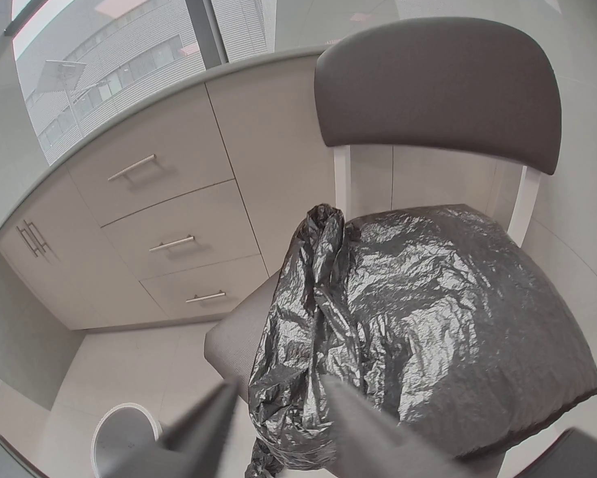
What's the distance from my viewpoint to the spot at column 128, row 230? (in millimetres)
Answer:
489 millimetres
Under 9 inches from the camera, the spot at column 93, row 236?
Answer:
no
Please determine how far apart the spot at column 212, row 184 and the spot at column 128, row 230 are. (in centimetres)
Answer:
30 centimetres
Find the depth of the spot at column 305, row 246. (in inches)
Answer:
13 inches
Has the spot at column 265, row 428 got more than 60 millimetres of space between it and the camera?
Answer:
yes
